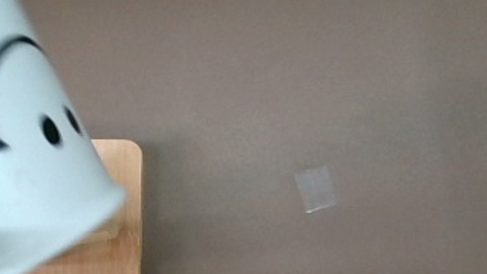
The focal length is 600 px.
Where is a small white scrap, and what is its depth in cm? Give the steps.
Location: (316, 184)
Endpoints: (310, 168), (323, 207)
Span in pixels = sqrt((323 - 310)^2 + (207 - 168)^2) = 41 px
Physical span ≈ 3.0 cm
Distance from the camera = focal length * physical span / span in pixels = 600 * 3.0 / 41 = 43.9 cm
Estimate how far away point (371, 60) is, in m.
0.43
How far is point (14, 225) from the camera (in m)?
0.14
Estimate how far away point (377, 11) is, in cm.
43.1
